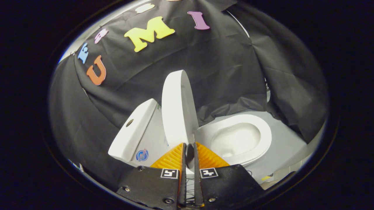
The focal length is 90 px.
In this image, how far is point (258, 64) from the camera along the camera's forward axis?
0.670m

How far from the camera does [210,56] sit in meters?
0.756

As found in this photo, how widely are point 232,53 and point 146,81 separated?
35.09 inches

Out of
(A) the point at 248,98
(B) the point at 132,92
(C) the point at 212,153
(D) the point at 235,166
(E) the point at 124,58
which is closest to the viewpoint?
(D) the point at 235,166

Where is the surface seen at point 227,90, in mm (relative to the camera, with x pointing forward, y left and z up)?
(1009, -438, 208)

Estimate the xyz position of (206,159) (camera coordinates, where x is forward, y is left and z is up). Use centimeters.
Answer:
(9.0, -1.8, -6.9)

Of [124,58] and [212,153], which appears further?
[124,58]

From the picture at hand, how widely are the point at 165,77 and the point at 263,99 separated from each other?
45.79 inches

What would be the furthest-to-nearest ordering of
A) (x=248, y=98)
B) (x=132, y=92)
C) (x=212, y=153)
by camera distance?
(x=248, y=98)
(x=132, y=92)
(x=212, y=153)

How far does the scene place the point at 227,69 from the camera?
0.860 metres

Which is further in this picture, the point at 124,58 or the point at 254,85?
the point at 254,85

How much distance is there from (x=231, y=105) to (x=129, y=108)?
3.903 feet

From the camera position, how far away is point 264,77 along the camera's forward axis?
0.737m

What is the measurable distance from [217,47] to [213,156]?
0.943 m

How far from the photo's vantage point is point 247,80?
87.2cm

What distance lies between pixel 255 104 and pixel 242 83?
0.351 meters

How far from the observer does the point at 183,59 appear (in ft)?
2.416

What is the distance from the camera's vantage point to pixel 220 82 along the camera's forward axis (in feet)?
3.139

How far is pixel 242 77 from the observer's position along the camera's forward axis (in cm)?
88.3

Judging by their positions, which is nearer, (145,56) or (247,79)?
(145,56)

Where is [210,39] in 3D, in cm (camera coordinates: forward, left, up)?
(62.2, -18.4, 69.6)

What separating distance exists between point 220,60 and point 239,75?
0.963ft

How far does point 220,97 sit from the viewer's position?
1.058 m
